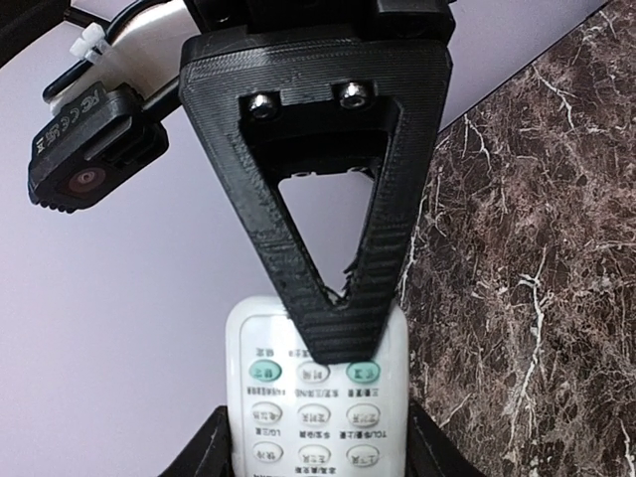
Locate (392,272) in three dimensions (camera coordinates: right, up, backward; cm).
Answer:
(1.9, -0.8, -7.6)

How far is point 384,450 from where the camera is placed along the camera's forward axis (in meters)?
0.073

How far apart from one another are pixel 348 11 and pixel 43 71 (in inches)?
32.47

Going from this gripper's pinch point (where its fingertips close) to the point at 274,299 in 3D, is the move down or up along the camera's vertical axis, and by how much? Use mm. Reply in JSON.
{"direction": "up", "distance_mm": 39}

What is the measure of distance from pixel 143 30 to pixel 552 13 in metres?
0.695

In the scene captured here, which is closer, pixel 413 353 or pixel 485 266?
pixel 485 266

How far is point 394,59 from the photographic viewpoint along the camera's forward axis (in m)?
0.067

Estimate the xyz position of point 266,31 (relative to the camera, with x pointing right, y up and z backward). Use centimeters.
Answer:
(-1.0, 4.8, -6.9)

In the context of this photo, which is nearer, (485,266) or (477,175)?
(485,266)

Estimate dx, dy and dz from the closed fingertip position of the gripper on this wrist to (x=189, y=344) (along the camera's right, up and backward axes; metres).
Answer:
(-0.201, -0.118, -0.429)

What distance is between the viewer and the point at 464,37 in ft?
1.732

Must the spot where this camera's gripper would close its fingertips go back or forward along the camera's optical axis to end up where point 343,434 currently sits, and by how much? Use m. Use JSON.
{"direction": "back", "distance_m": 0.018}

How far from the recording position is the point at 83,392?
0.406 meters

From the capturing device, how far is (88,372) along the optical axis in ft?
1.386

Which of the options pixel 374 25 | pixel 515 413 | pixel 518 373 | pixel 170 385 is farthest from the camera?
pixel 170 385

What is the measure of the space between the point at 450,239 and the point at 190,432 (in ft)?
1.690

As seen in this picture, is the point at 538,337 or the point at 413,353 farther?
the point at 413,353

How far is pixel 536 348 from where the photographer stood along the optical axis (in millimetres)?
296

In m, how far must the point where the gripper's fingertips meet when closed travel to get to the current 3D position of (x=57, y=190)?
0.118

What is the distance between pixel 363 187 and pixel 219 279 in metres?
0.456

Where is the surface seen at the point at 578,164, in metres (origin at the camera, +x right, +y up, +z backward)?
(0.336, 0.094, -0.326)

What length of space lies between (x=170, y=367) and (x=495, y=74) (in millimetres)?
813

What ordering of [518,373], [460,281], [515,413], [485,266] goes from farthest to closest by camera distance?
[460,281] → [485,266] → [518,373] → [515,413]

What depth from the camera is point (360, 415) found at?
7.5 cm

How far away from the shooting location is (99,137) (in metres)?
0.091

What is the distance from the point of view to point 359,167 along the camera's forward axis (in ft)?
0.376
